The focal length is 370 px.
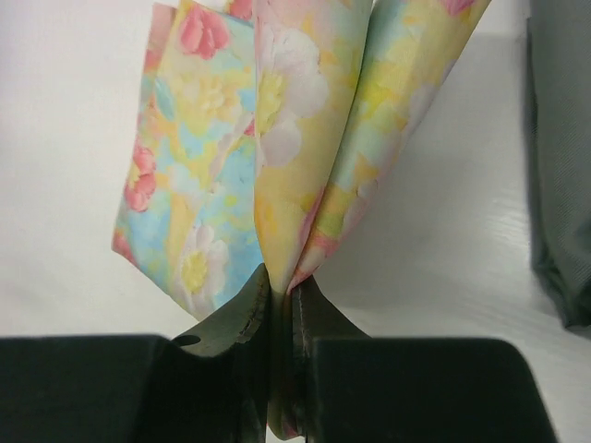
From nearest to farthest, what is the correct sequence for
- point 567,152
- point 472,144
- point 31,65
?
point 567,152, point 472,144, point 31,65

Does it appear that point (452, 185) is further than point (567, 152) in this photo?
Yes

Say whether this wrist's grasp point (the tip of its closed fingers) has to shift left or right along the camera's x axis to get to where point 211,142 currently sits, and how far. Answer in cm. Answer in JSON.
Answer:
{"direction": "left", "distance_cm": 4.2}

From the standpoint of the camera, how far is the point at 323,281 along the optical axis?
8.61 inches

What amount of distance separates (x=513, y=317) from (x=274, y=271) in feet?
0.446

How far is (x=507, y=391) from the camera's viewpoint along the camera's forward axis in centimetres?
3.1

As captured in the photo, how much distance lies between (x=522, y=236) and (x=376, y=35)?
13.1 cm

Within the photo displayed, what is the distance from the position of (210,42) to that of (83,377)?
211mm

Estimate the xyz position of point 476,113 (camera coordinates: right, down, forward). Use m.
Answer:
(0.092, -0.057, 0.186)

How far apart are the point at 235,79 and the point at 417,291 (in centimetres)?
15.0

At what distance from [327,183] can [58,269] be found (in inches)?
12.22

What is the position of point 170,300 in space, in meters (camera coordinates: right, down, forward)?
(-0.093, 0.056, 0.266)

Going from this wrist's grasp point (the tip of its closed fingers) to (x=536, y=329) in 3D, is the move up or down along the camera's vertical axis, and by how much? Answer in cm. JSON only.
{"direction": "down", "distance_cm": 3.1}

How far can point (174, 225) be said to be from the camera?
0.670 feet

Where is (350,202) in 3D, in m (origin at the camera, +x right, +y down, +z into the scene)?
(0.016, -0.006, 0.107)

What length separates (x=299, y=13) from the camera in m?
0.099

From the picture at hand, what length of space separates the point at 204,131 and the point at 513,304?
0.605 feet

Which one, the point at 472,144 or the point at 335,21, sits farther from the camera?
the point at 472,144

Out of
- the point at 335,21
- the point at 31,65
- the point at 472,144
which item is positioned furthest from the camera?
the point at 31,65

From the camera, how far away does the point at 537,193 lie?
175 mm

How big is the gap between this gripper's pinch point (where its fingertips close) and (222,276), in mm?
37

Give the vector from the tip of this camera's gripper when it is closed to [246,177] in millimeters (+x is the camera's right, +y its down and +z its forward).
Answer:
(-20, -42, 28)

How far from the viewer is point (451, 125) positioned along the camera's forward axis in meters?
0.190

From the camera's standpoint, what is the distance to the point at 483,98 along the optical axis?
0.605ft

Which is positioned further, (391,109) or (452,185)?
(452,185)

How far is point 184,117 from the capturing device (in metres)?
0.212

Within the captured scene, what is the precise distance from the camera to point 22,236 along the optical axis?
34.3cm
